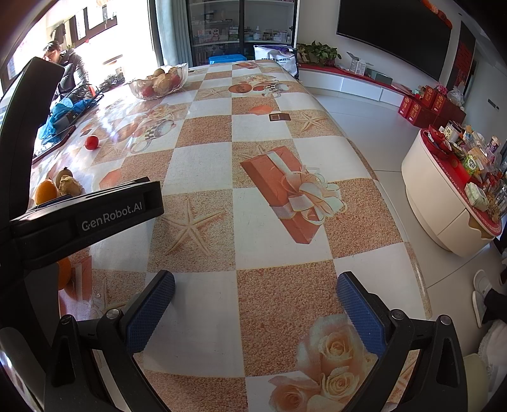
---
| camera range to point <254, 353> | 8.8 cm. |
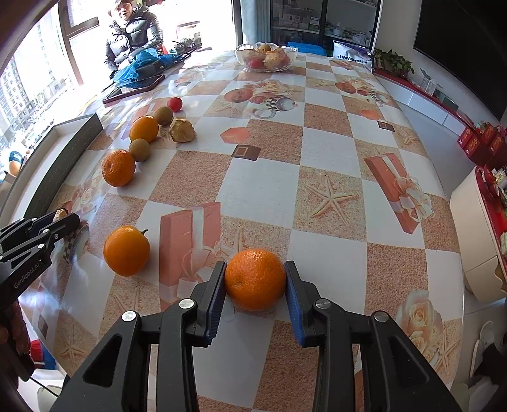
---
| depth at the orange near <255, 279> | 9.6 cm. |
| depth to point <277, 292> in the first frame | 10.8 cm. |
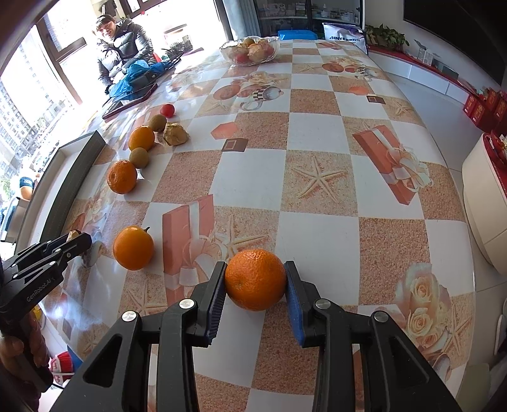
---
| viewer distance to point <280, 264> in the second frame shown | 11.0 cm. |
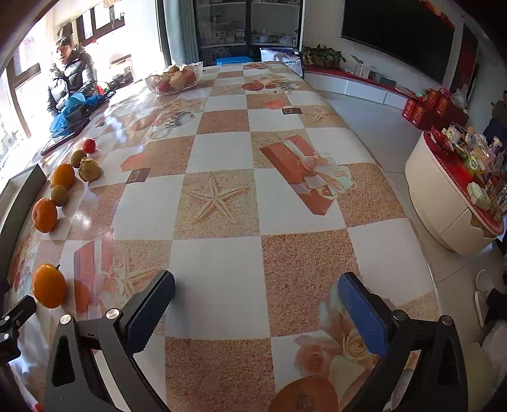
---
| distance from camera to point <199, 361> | 8.3 cm. |
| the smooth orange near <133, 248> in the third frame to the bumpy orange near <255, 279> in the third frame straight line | 9.7 cm. |
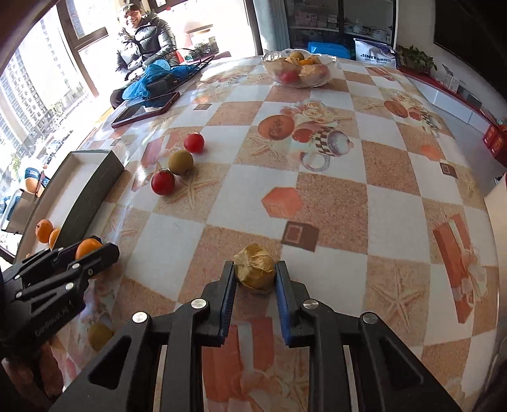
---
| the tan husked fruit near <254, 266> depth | 10.3 cm. |
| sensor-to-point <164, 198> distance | 17.5 cm. |
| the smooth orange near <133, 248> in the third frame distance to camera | 12.4 cm. |
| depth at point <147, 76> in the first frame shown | 25.0 cm. |
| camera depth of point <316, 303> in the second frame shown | 7.5 cm. |
